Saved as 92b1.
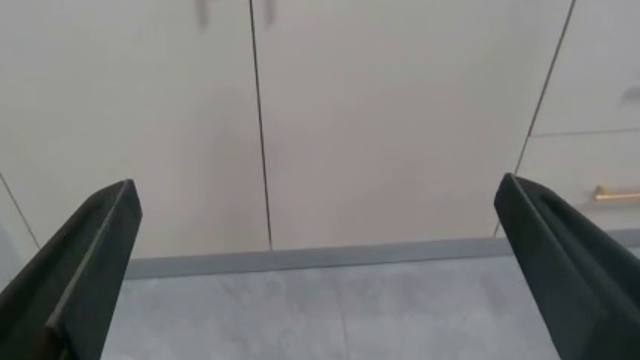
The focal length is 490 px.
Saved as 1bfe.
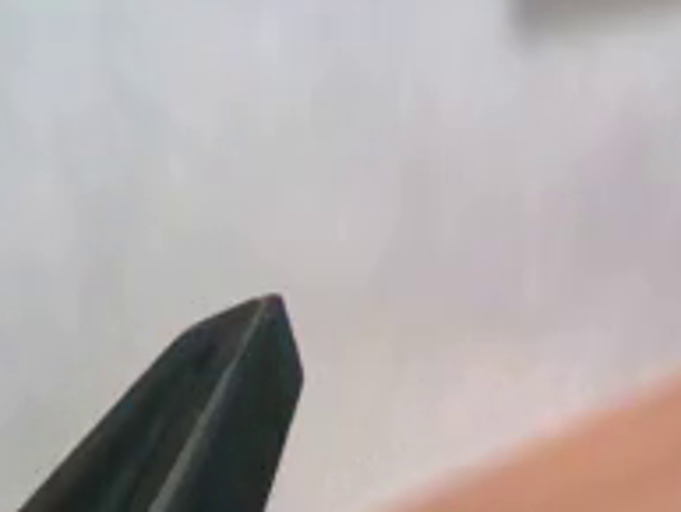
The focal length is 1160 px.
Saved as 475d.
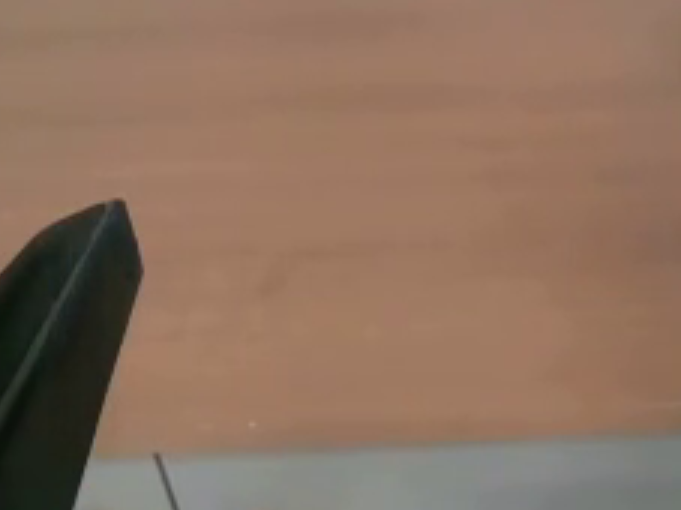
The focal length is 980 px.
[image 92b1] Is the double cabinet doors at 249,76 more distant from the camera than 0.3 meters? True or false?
True.
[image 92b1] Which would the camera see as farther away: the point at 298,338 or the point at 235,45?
The point at 298,338, I'd say.
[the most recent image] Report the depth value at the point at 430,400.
Roughly 0.428 meters from the viewpoint.
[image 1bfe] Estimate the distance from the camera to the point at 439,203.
It's roughly 0.787 meters from the lens.
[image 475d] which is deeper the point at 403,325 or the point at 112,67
My answer is the point at 112,67.
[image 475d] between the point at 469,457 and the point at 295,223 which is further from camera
The farther one is the point at 295,223.
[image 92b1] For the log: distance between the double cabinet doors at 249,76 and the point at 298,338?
About 0.487 meters.
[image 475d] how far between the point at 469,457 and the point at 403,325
0.074 meters
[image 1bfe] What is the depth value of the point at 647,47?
Depth: 0.814 meters.
